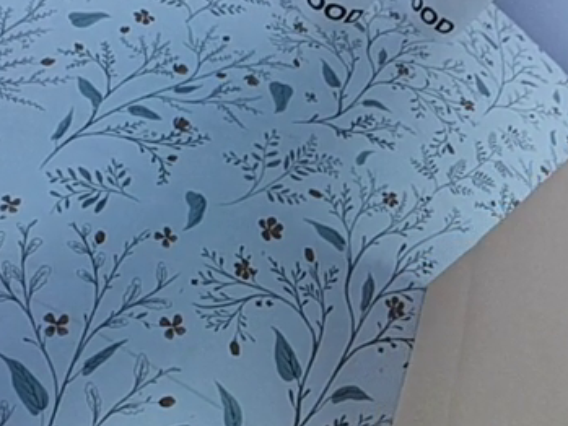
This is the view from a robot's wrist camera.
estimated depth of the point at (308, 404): 29.6 centimeters
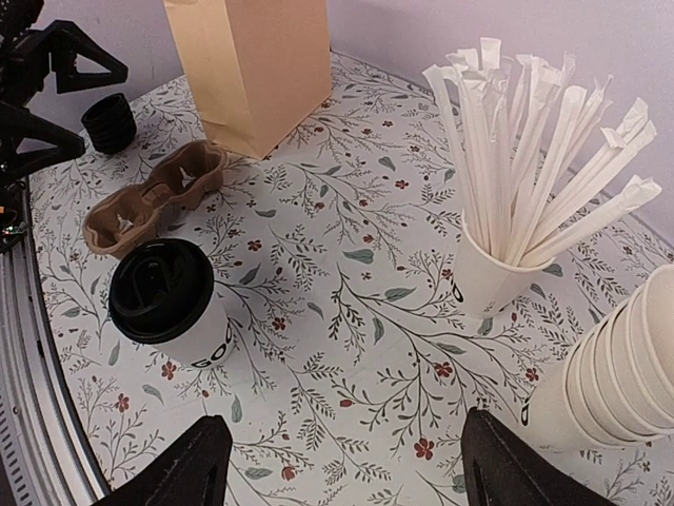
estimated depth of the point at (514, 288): 26.9 centimeters
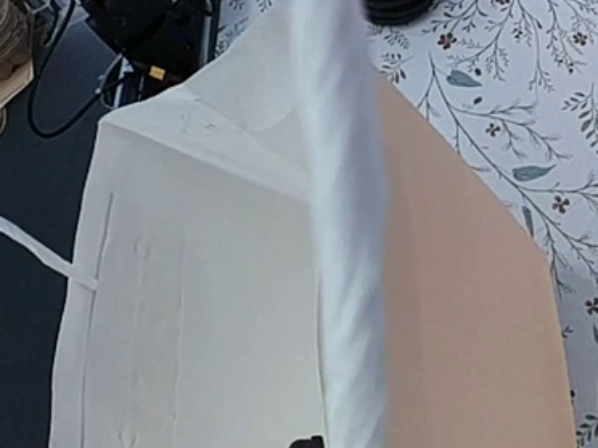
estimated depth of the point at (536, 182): 39.9 centimeters
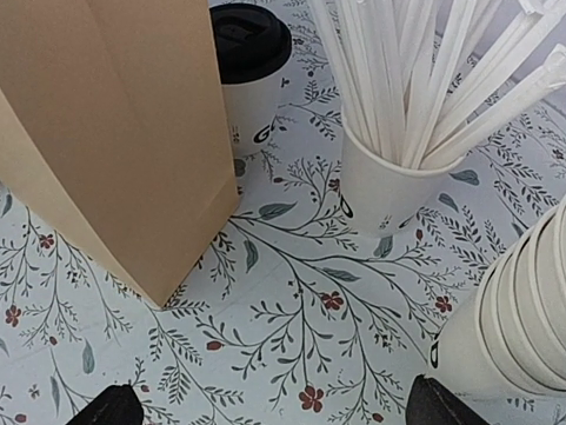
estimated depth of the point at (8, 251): 30.7 centimeters
